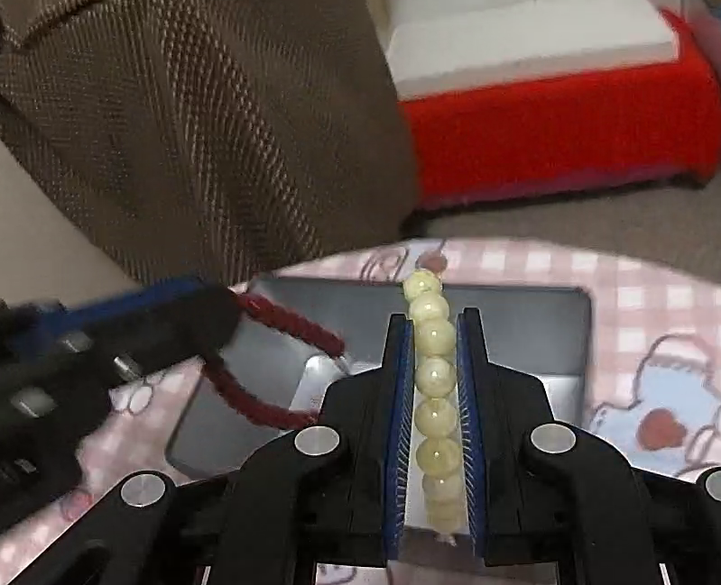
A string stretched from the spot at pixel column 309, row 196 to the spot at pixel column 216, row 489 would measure 708 millimeters.
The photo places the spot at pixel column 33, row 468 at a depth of 74 millimeters.
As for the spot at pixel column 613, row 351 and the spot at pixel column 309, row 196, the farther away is the spot at pixel column 309, row 196.
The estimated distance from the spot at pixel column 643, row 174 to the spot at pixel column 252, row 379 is 1157 millimeters.
